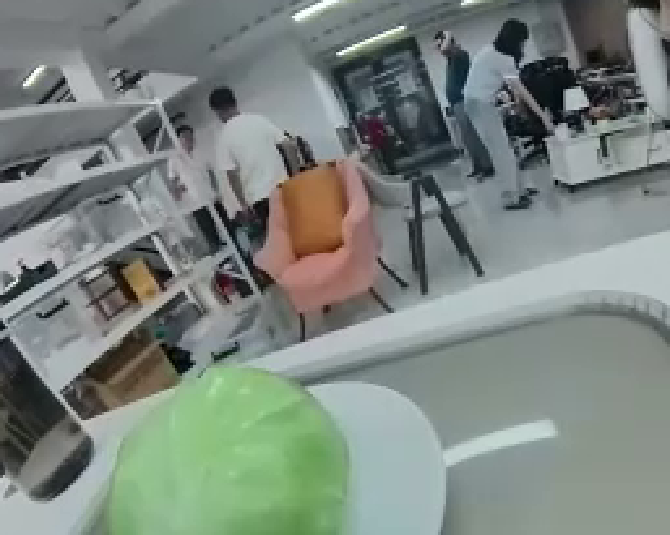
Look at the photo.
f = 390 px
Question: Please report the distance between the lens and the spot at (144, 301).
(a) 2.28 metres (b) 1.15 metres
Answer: (a)

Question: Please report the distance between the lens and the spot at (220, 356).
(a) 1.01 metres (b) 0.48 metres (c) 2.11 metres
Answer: (c)

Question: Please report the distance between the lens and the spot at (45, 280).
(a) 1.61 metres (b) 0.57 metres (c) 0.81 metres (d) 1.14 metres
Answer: (a)

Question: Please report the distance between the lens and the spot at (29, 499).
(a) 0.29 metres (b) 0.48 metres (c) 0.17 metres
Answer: (a)

